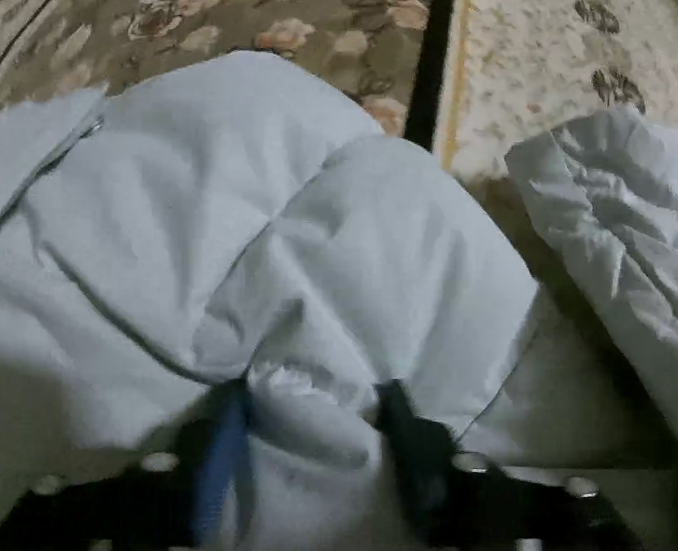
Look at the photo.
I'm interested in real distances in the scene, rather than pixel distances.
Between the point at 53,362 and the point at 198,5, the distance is 25.7 centimetres.
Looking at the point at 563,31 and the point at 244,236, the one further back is the point at 563,31.
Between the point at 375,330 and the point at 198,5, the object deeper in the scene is the point at 198,5.
